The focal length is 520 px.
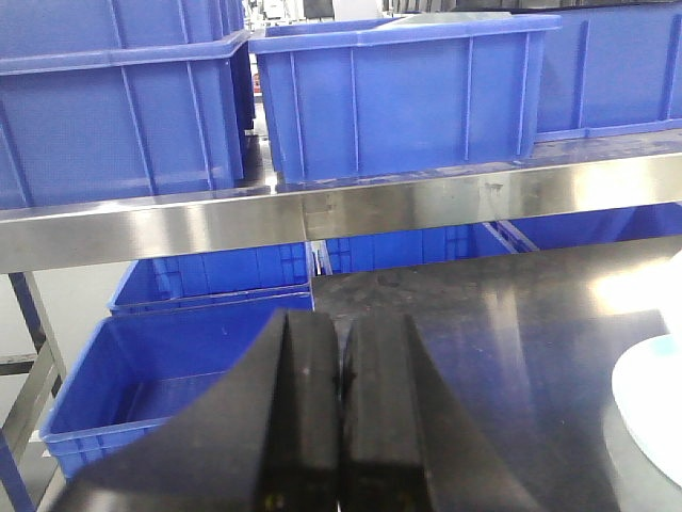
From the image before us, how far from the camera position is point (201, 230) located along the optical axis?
587 mm

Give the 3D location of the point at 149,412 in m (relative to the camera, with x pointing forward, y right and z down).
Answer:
(1.139, -0.381, 0.386)

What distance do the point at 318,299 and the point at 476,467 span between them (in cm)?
50.8

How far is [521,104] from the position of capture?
0.620 meters

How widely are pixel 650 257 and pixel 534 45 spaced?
270mm

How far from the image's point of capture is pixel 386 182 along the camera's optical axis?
1.944 ft

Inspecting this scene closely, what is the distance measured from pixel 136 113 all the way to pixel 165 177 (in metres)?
0.076

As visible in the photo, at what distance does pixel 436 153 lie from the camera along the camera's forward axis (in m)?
0.636

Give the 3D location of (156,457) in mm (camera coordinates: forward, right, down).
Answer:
(64, -21, 27)

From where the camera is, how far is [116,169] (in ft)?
1.964

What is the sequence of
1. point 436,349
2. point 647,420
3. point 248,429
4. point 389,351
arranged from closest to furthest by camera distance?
point 248,429, point 389,351, point 647,420, point 436,349

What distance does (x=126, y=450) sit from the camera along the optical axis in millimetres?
67

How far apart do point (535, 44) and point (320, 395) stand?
0.610 m

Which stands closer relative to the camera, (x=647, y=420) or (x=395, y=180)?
(x=647, y=420)

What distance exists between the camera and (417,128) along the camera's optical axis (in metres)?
0.622

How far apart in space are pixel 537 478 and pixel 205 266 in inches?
51.15

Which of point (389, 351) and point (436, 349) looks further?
point (436, 349)

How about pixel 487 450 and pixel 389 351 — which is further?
pixel 389 351

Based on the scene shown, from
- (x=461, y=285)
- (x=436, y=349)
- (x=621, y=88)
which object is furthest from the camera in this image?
(x=621, y=88)

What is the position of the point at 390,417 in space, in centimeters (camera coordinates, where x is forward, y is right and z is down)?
(8.1, 1.0, 2.8)

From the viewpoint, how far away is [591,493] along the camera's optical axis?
1.069ft

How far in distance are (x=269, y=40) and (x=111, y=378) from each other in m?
0.824

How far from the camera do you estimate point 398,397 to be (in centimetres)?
8.5
